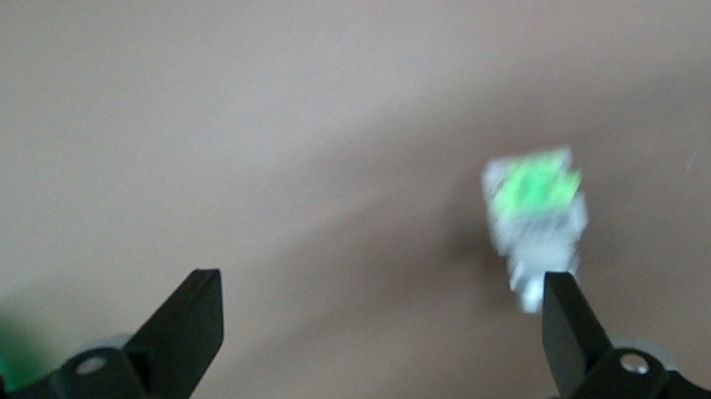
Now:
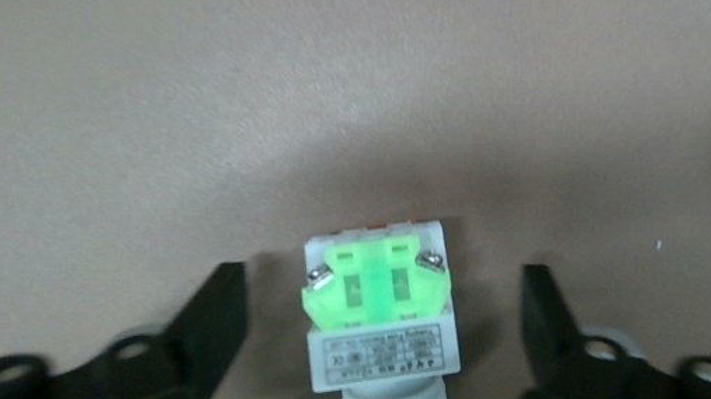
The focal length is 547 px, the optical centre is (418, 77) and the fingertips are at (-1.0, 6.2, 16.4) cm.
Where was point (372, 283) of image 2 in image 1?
[530, 188]
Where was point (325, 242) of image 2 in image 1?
[497, 167]
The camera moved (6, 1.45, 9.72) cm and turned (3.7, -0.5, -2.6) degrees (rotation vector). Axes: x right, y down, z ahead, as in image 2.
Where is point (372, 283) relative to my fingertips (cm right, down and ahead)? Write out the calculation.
Match in image 1: (530, 188)
Lens distortion: small
With the camera's turn undone = (530, 188) rotated by (-3.7, 0.5, 2.6) degrees = (531, 231)
Parallax in x = 531 - 372 = 159 px
Pixels from centre = 531 - 418 = 113 px
Depth = (focal length · move right - pixels from centre · move ahead) / parallax = (547 · 6 - 113 · 9.72) / 159 = (3282 - 1098.36) / 159 = 2183.64 / 159 = 13.7 cm
Right of the camera = (x - centre x) · depth / focal length = (372 - 418) · 13.7 / 547 = -1.2 cm
Down from the camera = (y - centre y) · depth / focal length = (283 - 77) · 13.7 / 547 = 5.2 cm
From the fingertips = (right, down, depth) - fingertips = (-1.2, 5.2, 13.7) - (-1.0, 6.2, 16.4) = (-0.2, -1.0, -2.7) cm
Between the fingers? maybe
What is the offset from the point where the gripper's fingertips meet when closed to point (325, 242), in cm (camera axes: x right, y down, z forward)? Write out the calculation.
Match in image 1: (497, 167)
Lens distortion: small
With the camera's turn undone = (497, 167) rotated by (-3.7, 0.5, 2.6) degrees = (498, 208)
Parallax in x = 498 - 325 = 173 px
Pixels from centre = 498 - 418 = 80 px
Depth = (focal length · move right - pixels from centre · move ahead) / parallax = (547 · 6 - 80 · 9.72) / 173 = (3282 - 777.6) / 173 = 2504.4 / 173 = 14.5 cm
Right of the camera = (x - centre x) · depth / focal length = (325 - 418) · 14.5 / 547 = -2.5 cm
Down from the camera = (y - centre y) · depth / focal length = (242 - 77) · 14.5 / 547 = 4.4 cm
From the fingertips = (right, down, depth) - fingertips = (-2.5, 4.4, 14.5) - (-1.0, 6.2, 16.4) = (-1.5, -1.8, -1.9) cm
Between the fingers? no
